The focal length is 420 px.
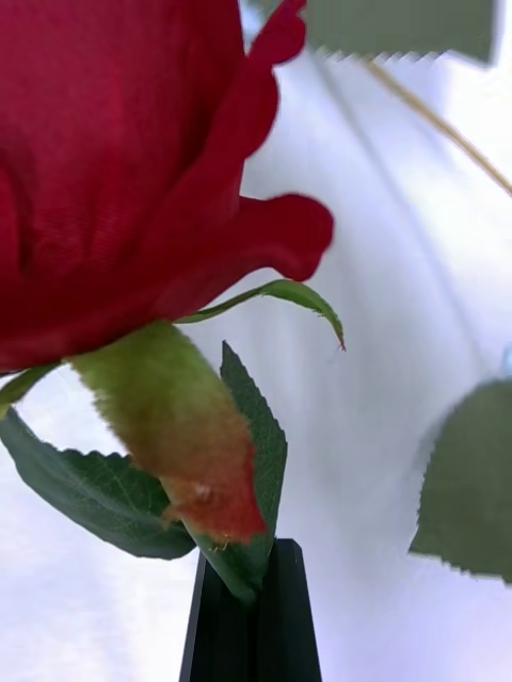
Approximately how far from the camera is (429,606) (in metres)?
0.221

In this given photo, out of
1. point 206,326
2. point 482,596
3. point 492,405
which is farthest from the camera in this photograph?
point 482,596

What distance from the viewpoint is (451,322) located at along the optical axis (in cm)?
19.2

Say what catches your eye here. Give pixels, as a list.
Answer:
- bud (118, 160)

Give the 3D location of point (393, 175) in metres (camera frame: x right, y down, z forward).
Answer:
(0.058, -0.069, 0.173)

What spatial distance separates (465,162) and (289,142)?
0.080 meters

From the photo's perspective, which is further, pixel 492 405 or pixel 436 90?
pixel 492 405

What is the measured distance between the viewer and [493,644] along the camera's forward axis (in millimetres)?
237

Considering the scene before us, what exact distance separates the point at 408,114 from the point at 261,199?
7.3 cm

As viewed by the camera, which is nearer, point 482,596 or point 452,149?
point 452,149

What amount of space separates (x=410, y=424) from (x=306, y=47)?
16.5 cm

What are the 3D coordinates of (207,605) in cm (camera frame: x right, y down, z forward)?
(-1.0, 5.5, 8.6)

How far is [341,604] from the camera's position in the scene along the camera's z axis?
0.681 feet

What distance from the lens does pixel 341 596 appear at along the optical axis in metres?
0.207

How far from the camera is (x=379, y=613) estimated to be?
0.702 ft

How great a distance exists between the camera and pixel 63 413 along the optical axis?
0.161 meters

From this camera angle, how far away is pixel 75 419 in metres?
0.162

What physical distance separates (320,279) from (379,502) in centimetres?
11.2
